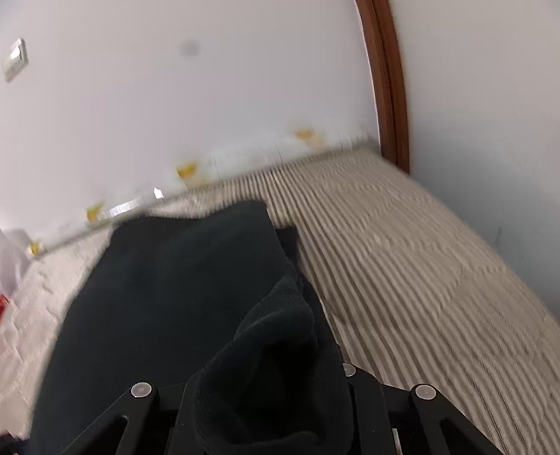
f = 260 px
Which one is deeper in the image, the surface at (150, 267) or the surface at (424, 105)? Answer in a sentence. Answer: Given the surface at (424, 105) and the surface at (150, 267), the farther one from the lens is the surface at (424, 105).
Estimate how far from the lens the surface at (280, 47) is. Answer in a sentence. Answer: The image puts the surface at (280, 47) at a depth of 46.7 cm.
Work out how far the surface at (258, 114) is from the camera's viewpoint. Answer in a sentence. Answer: The surface at (258, 114) is at a depth of 53.0 cm.
Length of the straight line joining the surface at (424, 105) and the surface at (258, 114)? Answer in a sentence. Answer: As the crow flies, the surface at (424, 105) to the surface at (258, 114) is 34.4 cm.
Who is nearer to the camera, the surface at (239, 223) or the surface at (155, 128)? Answer in a sentence. Answer: When the surface at (239, 223) and the surface at (155, 128) are compared by distance to the camera, the closer is the surface at (239, 223).
For the log: distance between the surface at (162, 207) and the surface at (150, 267)? Answer in a sentence. Answer: The straight-line distance between the surface at (162, 207) and the surface at (150, 267) is 25.3 cm.
Q: distance between the surface at (155, 128) and the surface at (239, 223)? Answer in a sentence. Answer: The Euclidean distance from the surface at (155, 128) to the surface at (239, 223) measures 36.7 cm.
Given 80 cm, is the surface at (162, 207) nearer the camera than that? (Y/N) Answer: Y
